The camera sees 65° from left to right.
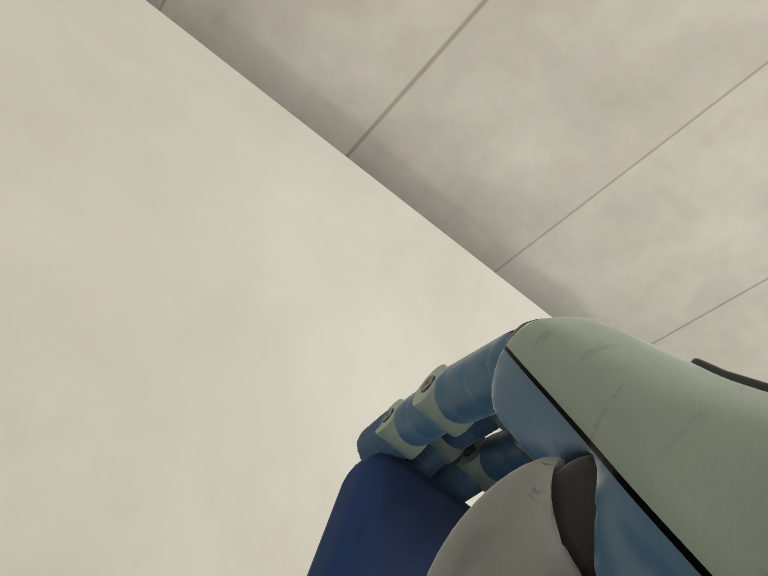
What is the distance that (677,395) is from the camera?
0.232ft

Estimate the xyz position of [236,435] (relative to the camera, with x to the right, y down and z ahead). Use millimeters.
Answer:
(-108, 108, 438)

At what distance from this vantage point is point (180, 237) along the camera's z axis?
511 mm

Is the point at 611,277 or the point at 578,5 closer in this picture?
the point at 578,5

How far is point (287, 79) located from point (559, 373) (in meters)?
0.780

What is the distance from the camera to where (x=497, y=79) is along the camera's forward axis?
76.7 centimetres

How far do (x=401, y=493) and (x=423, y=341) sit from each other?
0.500 meters

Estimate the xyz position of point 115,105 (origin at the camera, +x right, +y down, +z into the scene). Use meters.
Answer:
(-0.247, -0.168, 0.551)

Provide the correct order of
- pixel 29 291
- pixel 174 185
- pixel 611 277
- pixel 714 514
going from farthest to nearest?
pixel 611 277 → pixel 174 185 → pixel 29 291 → pixel 714 514

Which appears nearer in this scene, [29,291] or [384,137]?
[29,291]

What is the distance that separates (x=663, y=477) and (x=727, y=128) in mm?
852

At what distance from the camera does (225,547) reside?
1.266 ft

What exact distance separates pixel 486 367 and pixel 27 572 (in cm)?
30.6

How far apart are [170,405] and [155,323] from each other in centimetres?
6.6

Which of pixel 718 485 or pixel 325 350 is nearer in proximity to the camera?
pixel 718 485

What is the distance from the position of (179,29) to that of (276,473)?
52.5 centimetres

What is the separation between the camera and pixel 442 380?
144 mm

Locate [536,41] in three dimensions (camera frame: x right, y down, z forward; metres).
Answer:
(0.186, -0.301, 0.732)

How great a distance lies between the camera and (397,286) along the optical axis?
68.4cm

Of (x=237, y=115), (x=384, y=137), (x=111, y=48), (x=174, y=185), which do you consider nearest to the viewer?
(x=174, y=185)

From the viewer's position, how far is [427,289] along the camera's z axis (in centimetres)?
72.3

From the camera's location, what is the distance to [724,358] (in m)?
1.023

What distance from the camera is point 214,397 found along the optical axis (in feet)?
1.456
